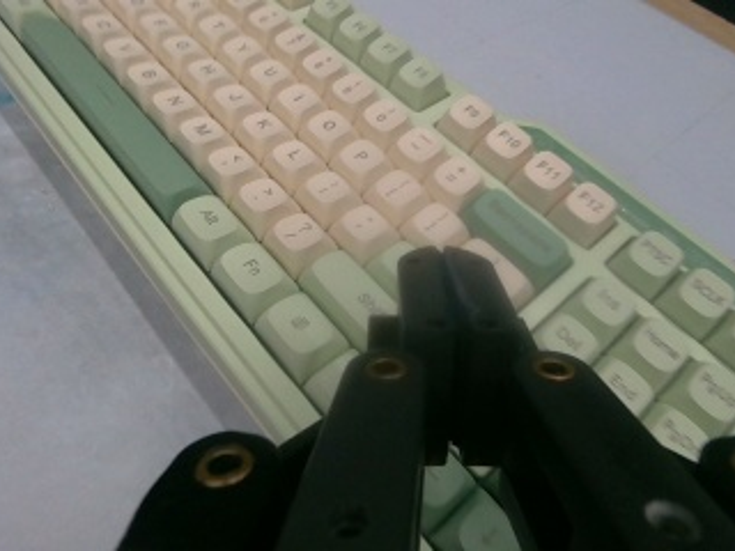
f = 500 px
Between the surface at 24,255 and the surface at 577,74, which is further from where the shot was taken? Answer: surface at 577,74
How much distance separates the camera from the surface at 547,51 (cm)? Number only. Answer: 29.2
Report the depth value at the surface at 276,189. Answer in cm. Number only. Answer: 16.7
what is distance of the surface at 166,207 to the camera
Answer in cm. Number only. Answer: 16.3
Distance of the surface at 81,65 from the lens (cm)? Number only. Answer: 19.5
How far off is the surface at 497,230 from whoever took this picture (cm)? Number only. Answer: 16.0
